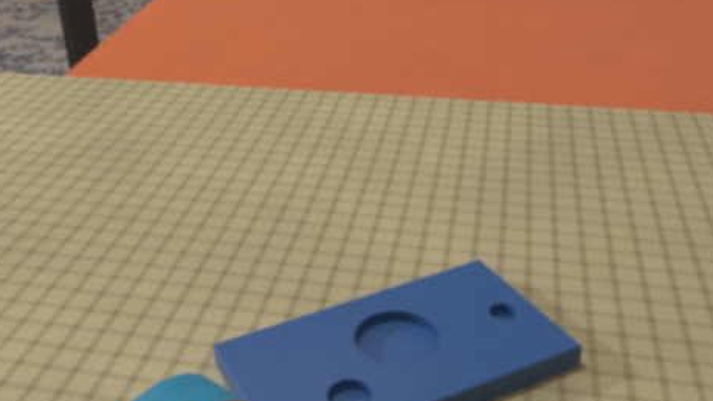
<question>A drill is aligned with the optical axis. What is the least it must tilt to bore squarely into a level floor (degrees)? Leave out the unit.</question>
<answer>60</answer>
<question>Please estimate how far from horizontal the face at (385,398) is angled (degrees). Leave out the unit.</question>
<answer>0</answer>
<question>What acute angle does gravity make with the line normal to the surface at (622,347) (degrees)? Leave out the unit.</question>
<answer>0</answer>
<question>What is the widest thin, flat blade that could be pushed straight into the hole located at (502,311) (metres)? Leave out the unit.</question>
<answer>0.01</answer>
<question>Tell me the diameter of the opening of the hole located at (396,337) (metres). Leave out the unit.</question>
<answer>0.03</answer>
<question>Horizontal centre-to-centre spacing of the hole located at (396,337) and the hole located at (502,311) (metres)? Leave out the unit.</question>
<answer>0.04</answer>
